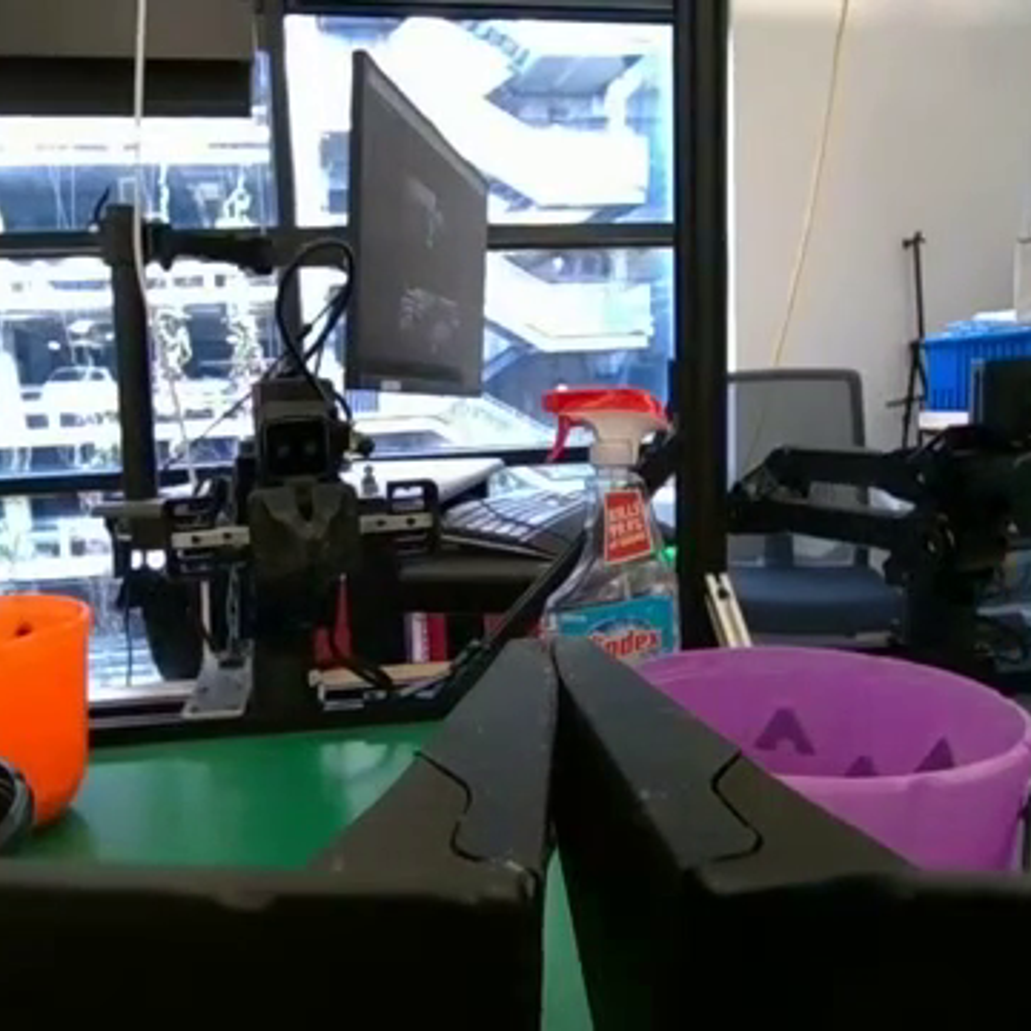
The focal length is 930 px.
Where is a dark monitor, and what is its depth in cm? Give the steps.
Position in the image: (416, 184)
Edge pixels: (413, 390), (420, 115)
Size in the image = √((420 − 413)² + (390 − 115)²) = 275 px
True size ≈ 34.7 cm
Distance = focal length × true size / size in the image = 930 × 34.7 / 275 = 117.3 cm
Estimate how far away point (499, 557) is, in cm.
112.8
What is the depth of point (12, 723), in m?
0.55
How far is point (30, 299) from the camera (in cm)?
329.0
